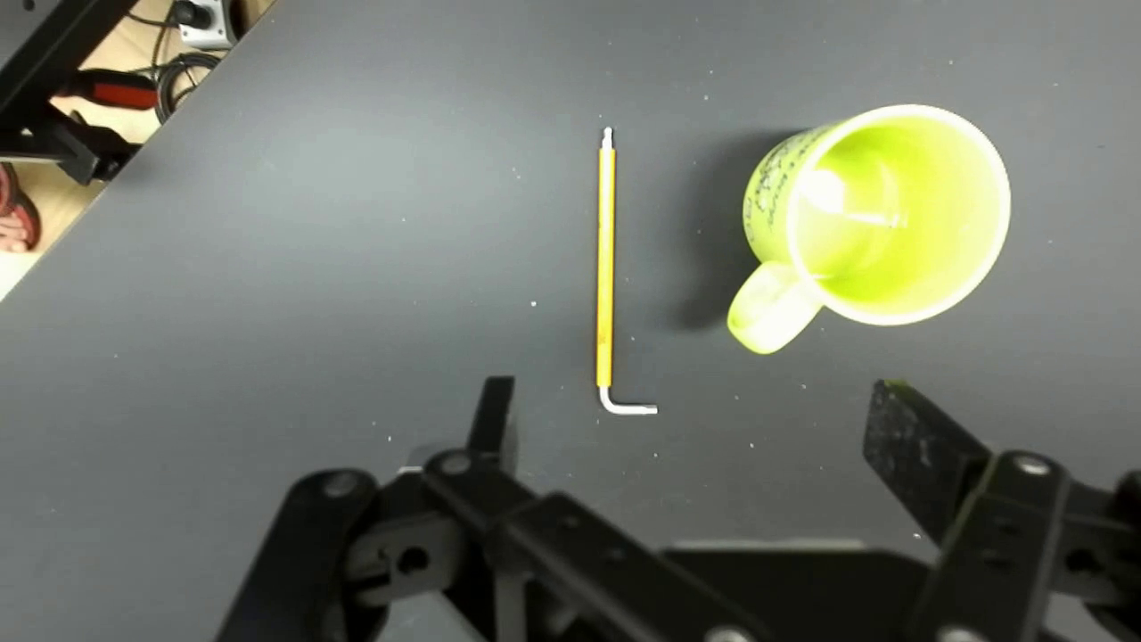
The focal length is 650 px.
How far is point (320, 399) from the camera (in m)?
0.391
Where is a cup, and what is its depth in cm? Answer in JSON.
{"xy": [877, 194], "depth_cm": 34.2}
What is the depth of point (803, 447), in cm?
38.2
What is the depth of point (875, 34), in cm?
33.5
